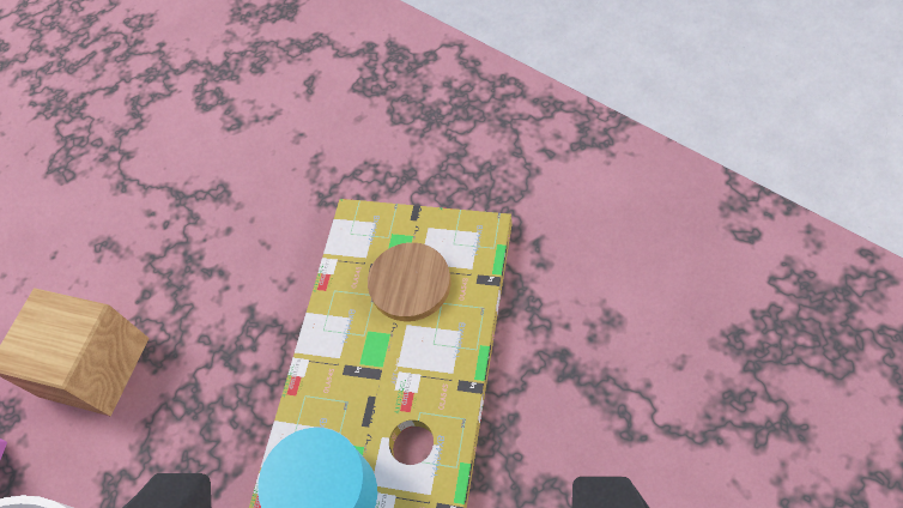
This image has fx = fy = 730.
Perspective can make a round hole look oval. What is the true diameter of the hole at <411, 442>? 0.9 in
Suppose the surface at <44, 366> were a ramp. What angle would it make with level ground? 0 deg
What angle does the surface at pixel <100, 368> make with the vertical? 0 deg
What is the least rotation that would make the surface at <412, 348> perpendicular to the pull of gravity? 0 deg
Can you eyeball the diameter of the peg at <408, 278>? 1.8 in
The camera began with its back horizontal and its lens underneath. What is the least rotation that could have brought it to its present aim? 30 deg
